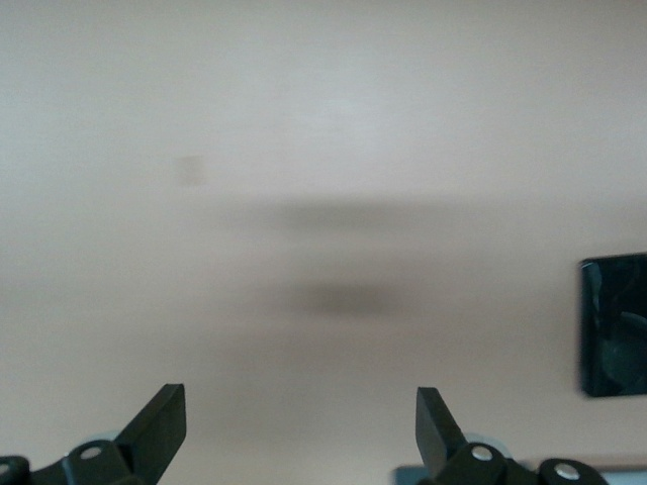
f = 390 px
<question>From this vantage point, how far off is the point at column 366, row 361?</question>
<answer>about 43.2 centimeters</answer>
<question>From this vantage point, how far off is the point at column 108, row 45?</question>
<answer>about 36.8 centimeters</answer>
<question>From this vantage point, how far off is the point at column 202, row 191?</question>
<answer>about 39.6 centimeters</answer>
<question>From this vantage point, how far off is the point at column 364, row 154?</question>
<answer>about 38.2 centimeters</answer>
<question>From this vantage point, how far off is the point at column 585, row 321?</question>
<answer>about 41.3 centimeters</answer>
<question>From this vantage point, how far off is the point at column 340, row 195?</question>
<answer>about 39.2 centimeters</answer>
